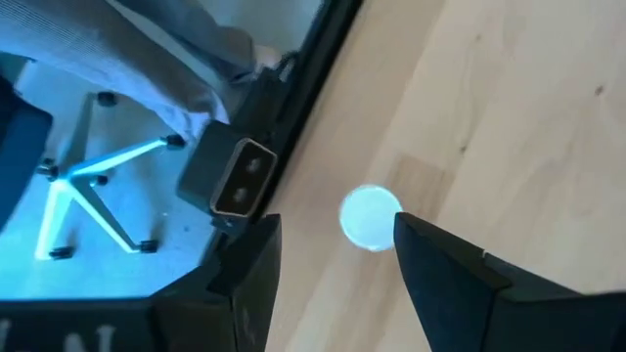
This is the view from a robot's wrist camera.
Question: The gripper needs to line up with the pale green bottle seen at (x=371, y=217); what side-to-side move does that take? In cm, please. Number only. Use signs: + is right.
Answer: 1.5

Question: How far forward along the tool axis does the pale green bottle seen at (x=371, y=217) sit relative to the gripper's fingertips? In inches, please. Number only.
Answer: 1.0

